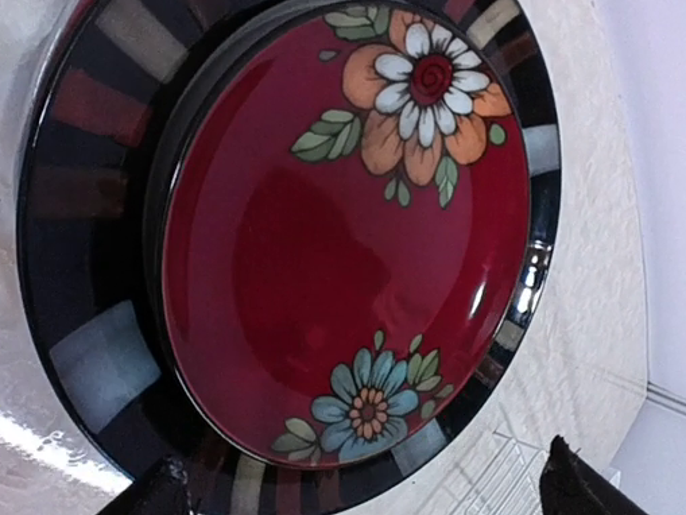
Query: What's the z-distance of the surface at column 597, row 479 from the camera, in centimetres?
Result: 7.4 centimetres
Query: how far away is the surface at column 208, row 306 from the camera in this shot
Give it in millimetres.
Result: 125 millimetres
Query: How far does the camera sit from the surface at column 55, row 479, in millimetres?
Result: 161 millimetres
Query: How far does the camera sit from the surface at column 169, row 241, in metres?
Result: 0.113 metres
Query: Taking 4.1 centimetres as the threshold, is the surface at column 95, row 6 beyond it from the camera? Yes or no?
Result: yes
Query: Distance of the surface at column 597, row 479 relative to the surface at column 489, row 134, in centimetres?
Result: 13.8 centimetres
